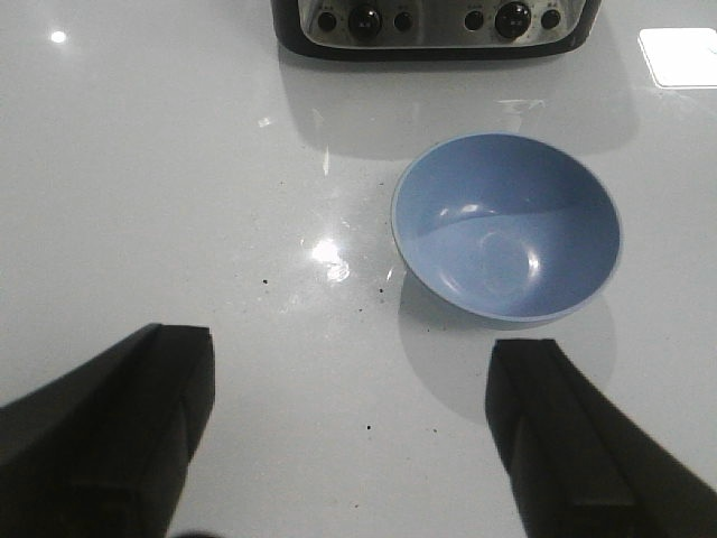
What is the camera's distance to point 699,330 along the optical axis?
0.346 meters

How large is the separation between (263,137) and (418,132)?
0.122m

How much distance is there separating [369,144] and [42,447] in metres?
0.377

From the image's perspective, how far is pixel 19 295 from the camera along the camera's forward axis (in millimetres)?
364

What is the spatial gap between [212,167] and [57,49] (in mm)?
205

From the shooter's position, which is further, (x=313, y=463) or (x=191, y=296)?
(x=191, y=296)

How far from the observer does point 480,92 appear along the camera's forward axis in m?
0.457

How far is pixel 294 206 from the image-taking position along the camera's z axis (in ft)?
1.308

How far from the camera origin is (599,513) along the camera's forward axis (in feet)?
0.232

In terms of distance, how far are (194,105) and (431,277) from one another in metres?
0.245

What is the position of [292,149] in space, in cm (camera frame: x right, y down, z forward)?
(-5.2, -7.3, 42.7)

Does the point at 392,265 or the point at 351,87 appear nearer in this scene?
the point at 392,265

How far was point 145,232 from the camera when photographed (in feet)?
1.274

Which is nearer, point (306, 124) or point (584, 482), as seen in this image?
point (584, 482)

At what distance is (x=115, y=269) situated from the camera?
37.3cm

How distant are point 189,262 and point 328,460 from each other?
0.527 feet

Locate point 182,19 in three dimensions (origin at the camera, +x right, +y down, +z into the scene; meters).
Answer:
(-0.163, -0.207, 0.510)

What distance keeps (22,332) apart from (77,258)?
0.188 feet

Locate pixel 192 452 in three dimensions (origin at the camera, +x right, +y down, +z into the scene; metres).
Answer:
(-0.030, 0.038, 0.100)

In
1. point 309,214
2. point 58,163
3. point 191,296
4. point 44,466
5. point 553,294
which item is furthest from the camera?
point 58,163

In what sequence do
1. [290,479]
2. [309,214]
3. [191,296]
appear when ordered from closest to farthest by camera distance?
[290,479] < [191,296] < [309,214]

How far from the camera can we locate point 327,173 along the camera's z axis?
0.414m

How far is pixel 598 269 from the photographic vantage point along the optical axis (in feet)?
1.032
